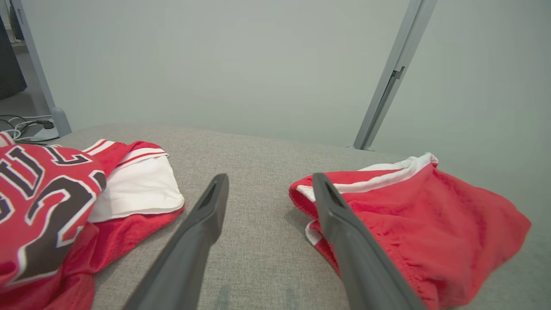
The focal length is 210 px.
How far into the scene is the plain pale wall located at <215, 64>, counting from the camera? 58.3 centimeters
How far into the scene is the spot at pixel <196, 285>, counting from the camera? 6.6 centimeters
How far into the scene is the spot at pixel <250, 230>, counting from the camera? 20.1 centimeters
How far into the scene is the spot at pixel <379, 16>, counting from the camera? 52.4 centimeters
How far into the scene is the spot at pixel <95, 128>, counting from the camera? 36.0 centimeters
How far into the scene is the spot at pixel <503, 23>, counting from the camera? 52.2 centimeters
